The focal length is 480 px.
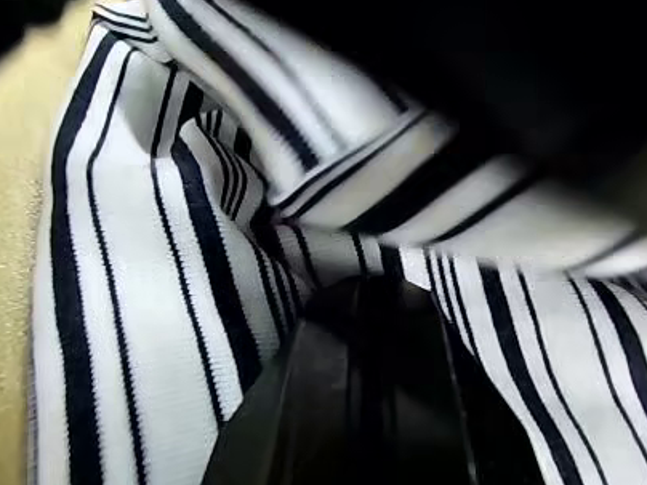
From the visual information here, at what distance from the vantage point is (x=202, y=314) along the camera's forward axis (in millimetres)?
89

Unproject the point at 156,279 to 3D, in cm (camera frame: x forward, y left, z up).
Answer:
(9.3, 3.0, -0.7)

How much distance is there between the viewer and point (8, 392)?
0.09m

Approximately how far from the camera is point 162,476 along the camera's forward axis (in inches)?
2.94

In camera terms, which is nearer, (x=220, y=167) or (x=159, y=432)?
(x=159, y=432)

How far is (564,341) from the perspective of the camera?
0.325 ft

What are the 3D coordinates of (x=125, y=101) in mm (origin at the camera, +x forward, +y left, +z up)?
(119, 45, 32)

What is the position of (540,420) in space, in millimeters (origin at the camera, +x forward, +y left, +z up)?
(92, -43, -35)

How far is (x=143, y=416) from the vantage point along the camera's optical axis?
8.0 centimetres

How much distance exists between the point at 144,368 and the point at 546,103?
73 mm

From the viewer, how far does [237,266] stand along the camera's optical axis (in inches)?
3.75

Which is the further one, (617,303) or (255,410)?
(617,303)

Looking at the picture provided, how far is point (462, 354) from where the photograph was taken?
0.07 metres

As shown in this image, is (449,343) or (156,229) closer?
(449,343)

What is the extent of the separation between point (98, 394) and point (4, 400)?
2.3 cm

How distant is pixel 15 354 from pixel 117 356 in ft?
0.08

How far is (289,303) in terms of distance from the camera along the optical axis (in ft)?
0.30

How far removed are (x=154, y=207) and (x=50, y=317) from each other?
0.03 meters

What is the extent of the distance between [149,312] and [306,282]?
0.094ft

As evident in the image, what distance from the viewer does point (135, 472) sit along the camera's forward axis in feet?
0.25

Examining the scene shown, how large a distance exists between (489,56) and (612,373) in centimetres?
7.7
